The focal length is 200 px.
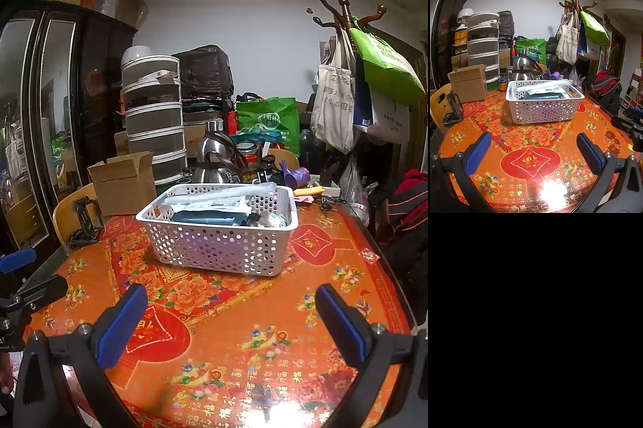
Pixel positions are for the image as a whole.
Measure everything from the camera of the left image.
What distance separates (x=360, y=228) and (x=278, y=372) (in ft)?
1.581

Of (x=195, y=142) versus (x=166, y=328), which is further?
(x=195, y=142)

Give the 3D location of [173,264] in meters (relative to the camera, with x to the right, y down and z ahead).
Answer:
(-0.087, 0.104, 0.414)

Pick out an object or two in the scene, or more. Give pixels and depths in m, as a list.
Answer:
- white perforated basket (220, 249): 0.348 m
- dark blue pouch (208, 217): 0.363 m

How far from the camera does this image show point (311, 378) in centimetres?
17.9

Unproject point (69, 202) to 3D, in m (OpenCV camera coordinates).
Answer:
(-0.579, -0.054, 0.660)

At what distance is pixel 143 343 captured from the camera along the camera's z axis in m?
0.259

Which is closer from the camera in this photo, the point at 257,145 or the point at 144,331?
the point at 144,331

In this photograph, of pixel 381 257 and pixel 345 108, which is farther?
pixel 345 108

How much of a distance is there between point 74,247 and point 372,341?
69.5 centimetres

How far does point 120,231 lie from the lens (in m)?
0.587

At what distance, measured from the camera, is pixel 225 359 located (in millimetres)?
233

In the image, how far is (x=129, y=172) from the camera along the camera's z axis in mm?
606

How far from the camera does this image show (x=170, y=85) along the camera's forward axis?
648 mm

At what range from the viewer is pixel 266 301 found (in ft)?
1.047

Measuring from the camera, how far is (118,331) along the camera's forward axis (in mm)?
67

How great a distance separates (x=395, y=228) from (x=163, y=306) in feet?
2.678

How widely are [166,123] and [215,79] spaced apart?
559mm
